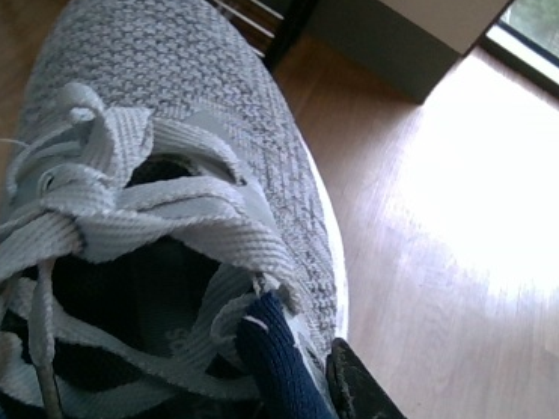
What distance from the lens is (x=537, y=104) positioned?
125.9 centimetres

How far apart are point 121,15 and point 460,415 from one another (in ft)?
2.161

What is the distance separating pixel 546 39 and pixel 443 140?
0.641 metres

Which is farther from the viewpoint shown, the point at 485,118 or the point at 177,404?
the point at 485,118

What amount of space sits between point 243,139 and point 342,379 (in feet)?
0.246

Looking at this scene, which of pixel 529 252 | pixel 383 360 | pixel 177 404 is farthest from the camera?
pixel 529 252

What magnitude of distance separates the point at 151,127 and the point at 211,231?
0.099 ft

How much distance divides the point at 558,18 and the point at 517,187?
61.7cm

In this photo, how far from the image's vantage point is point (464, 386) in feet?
2.381

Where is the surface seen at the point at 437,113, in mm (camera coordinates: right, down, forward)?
(280, -169, 1070)

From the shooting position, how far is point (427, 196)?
91.3 cm

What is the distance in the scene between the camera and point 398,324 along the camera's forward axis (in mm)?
739

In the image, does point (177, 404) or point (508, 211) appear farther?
point (508, 211)

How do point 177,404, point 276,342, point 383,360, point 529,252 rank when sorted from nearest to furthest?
point 276,342, point 177,404, point 383,360, point 529,252

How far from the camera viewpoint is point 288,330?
0.077m

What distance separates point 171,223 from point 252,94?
7.5 centimetres

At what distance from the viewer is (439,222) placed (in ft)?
2.922

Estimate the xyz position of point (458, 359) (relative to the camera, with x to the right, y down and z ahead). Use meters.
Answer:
(0.224, 0.188, 0.747)

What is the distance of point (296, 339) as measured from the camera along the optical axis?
0.080 metres

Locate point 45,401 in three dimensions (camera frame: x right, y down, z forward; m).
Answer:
(-0.037, 0.031, 0.095)

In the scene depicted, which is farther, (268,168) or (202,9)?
(202,9)

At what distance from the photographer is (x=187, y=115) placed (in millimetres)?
141

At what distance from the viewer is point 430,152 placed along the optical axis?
3.239ft
